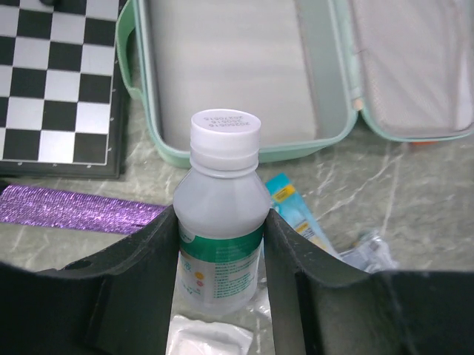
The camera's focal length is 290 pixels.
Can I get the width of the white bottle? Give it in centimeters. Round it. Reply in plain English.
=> Looks like 4 centimetres.
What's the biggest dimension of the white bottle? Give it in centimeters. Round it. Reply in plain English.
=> Looks like 10 centimetres.
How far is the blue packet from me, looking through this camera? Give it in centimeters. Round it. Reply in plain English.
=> The depth is 37 centimetres.
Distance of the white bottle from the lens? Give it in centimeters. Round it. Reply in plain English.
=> It's roughly 12 centimetres from the lens.
